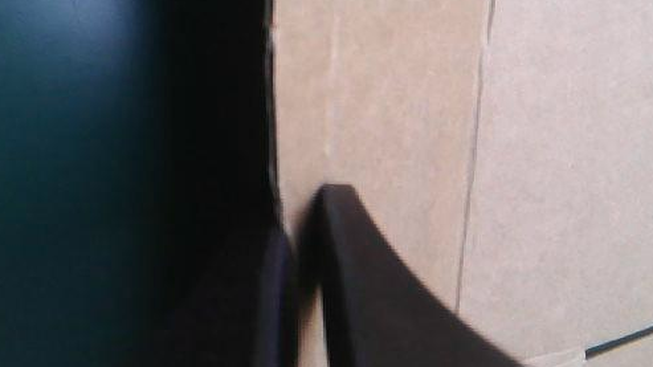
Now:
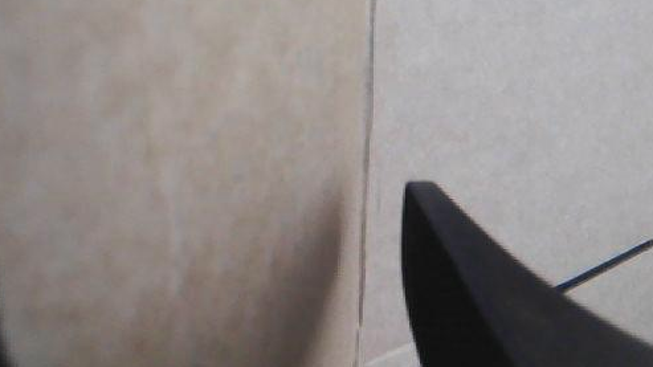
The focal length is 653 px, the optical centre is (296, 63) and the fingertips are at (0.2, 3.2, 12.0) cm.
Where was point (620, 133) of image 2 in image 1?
out of view
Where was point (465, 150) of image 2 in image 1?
[541, 210]
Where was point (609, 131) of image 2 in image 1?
out of view
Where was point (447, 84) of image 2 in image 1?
[529, 155]
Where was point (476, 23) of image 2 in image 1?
[553, 110]
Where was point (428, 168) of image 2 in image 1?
[512, 221]
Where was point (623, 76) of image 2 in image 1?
out of view
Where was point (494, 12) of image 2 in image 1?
[567, 103]
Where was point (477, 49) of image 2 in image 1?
[553, 130]
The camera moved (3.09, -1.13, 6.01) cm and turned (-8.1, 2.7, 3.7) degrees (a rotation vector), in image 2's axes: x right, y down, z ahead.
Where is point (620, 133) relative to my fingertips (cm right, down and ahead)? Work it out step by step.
Match in image 1: out of view, so can't triangulate
Estimated depth ≈ 22.4 cm
Right of the camera = (x - centre x) · depth / focal length = (620 - 296) · 22.4 / 653 = 11.1 cm
Down from the camera = (y - centre y) · depth / focal length = (133 - 63) · 22.4 / 653 = 2.4 cm
Offset = (right, down, depth) - fingertips = (11.1, 2.4, 22.4) - (0.2, 3.2, 12.0) = (10.9, -0.8, 10.4) cm
If I closed now, would that point be between the fingertips? no
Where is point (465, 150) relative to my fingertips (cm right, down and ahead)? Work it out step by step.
Match in image 1: (541, 210)
Lens distortion: small
With the camera's turn undone = (541, 210) rotated by (8.1, -2.7, -3.7) degrees = (508, 99)
Disparity in y = 99 - 150 = -51 px
Pixels from centre = 99 - 63 = 36 px
Depth = (focal length · move down - pixels from centre · move ahead) / disparity = (653 · (-1.13) - 36 · 6.01) / (-51) = (-737.89 - 216.36) / (-51) = -954.25 / (-51) = 18.7 cm
Right of the camera = (x - centre x) · depth / focal length = (465 - 296) · 18.7 / 653 = 4.8 cm
Down from the camera = (y - centre y) · depth / focal length = (150 - 63) · 18.7 / 653 = 2.5 cm
Offset = (right, down, depth) - fingertips = (4.8, 2.5, 18.7) - (0.2, 3.2, 12.0) = (4.6, -0.7, 6.7) cm
If I closed now, would that point be between the fingertips? no
